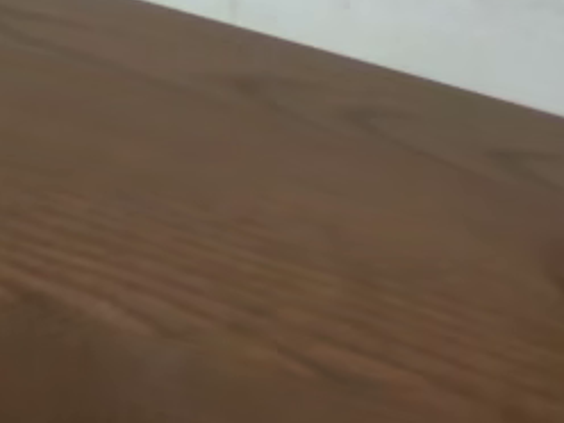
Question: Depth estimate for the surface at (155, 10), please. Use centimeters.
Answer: 59.3 centimeters

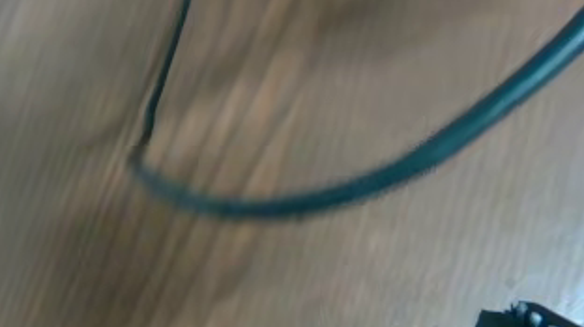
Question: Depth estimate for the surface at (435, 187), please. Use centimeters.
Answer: 29.1 centimeters

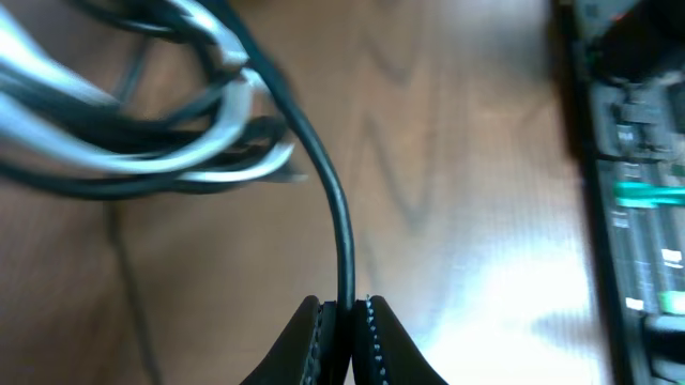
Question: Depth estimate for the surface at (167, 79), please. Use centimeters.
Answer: 31.9 centimeters

